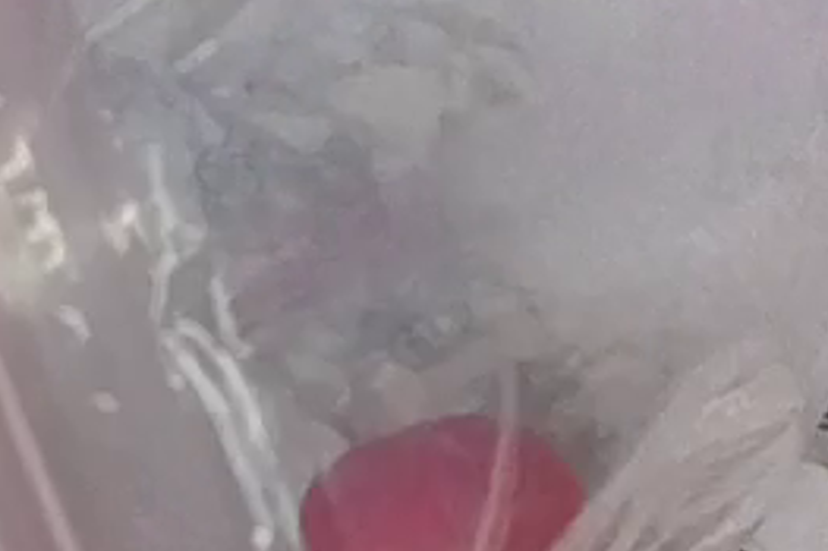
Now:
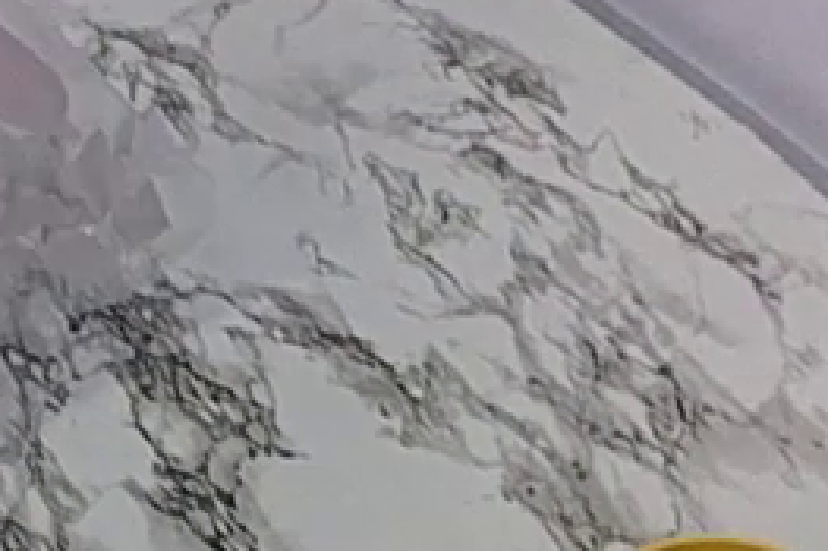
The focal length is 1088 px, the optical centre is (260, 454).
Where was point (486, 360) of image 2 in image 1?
out of view
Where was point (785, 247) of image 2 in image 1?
out of view
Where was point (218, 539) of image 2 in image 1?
out of view
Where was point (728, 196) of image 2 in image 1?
out of view
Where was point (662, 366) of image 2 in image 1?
out of view
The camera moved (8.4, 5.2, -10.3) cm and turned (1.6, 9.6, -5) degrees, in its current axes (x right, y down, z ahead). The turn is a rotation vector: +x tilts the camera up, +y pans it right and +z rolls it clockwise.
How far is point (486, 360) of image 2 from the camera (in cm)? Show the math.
Match in image 1: out of view, so can't triangulate
Depth by eye ≈ 43.8 cm
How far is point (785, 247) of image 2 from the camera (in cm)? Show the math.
Match in image 1: out of view, so can't triangulate
Depth by eye ≈ 44.4 cm
